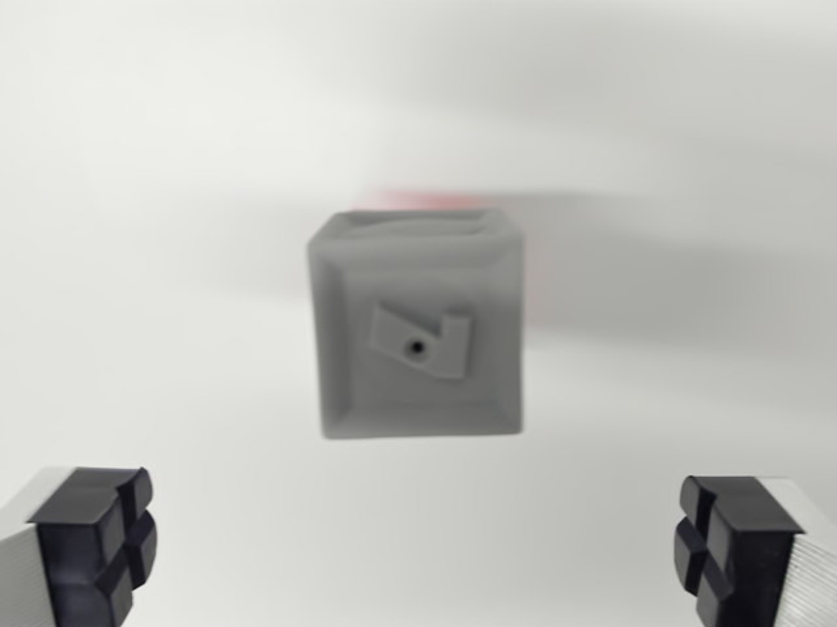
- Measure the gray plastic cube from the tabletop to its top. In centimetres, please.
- 10.7 centimeters.
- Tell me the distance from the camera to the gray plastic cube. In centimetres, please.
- 16.9 centimeters.
